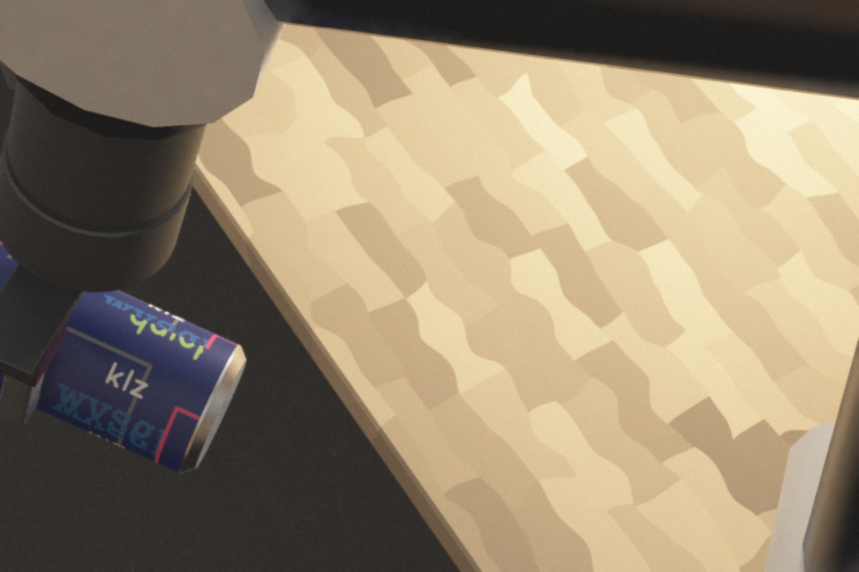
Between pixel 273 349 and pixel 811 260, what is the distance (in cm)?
89.5

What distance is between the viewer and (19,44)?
1.546 feet

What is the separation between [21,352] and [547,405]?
364 mm

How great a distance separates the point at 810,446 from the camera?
638 millimetres

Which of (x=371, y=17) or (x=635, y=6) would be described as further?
(x=371, y=17)

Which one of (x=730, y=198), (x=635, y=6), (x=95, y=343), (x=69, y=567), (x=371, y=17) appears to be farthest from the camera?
(x=69, y=567)

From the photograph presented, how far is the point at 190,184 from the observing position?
1.879 feet

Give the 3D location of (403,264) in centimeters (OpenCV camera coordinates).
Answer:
(-1.4, -1.1, 90.6)

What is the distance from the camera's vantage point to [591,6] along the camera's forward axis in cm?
38.3

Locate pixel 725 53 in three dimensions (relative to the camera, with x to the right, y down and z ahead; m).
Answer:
(0.064, -0.051, 0.375)

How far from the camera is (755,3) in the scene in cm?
36.0

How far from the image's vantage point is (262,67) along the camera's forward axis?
454 millimetres

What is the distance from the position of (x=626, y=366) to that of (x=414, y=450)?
0.117 meters

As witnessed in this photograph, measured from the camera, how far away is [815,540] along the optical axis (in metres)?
0.576

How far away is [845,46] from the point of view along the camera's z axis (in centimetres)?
35.6

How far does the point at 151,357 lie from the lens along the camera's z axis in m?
0.627

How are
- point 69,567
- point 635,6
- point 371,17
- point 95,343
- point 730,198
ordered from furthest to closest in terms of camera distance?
point 69,567, point 730,198, point 95,343, point 371,17, point 635,6

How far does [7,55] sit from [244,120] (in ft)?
1.574

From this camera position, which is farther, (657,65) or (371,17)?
(371,17)

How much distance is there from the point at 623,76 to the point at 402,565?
0.748 metres

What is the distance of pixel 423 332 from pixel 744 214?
0.186 metres

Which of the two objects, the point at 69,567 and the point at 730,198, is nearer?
the point at 730,198

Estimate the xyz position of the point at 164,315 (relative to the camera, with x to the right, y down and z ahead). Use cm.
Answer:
(-9.9, 1.1, 64.4)
